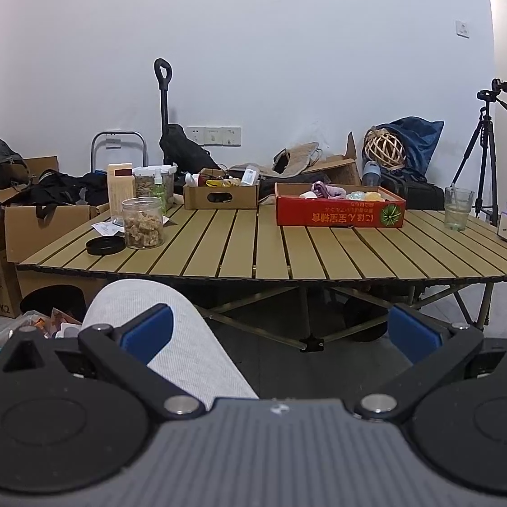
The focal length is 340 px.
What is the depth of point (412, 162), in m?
1.389
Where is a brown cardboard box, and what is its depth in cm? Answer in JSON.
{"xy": [220, 195], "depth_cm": 96.7}
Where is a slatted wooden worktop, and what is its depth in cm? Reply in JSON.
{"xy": [330, 249], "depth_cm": 67.4}
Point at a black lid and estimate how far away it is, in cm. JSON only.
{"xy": [105, 245], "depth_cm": 61.2}
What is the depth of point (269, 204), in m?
1.054
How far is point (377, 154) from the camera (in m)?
1.437
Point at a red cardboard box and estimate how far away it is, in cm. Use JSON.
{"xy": [339, 211], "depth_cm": 81.4}
